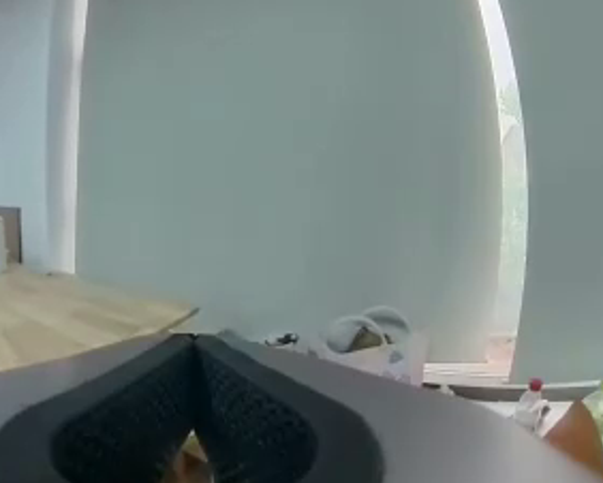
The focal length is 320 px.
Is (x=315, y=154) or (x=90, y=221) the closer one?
(x=315, y=154)

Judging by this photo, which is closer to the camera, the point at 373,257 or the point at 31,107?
the point at 373,257

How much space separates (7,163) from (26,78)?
0.549 meters

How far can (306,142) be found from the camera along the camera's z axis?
102.9 cm

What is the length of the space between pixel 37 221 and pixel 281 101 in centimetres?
134.7

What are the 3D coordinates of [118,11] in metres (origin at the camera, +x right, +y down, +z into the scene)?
(-0.824, -1.104, 1.131)

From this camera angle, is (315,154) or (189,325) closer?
(315,154)

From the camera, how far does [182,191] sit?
1197 millimetres

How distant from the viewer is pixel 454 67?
0.866 metres

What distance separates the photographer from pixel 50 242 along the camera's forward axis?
1.265 m

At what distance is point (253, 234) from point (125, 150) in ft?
2.359

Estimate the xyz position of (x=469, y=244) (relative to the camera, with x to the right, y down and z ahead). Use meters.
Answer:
(0.492, 0.020, 0.970)

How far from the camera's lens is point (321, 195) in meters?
1.054

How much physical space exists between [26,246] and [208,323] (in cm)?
112.8

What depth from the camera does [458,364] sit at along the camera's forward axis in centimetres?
107.8

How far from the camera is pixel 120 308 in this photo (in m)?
0.860

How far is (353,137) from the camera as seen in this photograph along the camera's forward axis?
0.990m

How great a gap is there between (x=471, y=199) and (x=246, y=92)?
2.588ft

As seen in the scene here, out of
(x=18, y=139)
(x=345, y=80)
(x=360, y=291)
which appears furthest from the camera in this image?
(x=18, y=139)

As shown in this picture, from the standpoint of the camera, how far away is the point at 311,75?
0.978 metres

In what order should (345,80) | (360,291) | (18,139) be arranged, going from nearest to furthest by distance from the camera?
1. (345,80)
2. (360,291)
3. (18,139)

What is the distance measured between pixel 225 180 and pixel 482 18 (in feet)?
3.215

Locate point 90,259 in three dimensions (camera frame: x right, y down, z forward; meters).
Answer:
(-1.055, 0.131, 1.435)
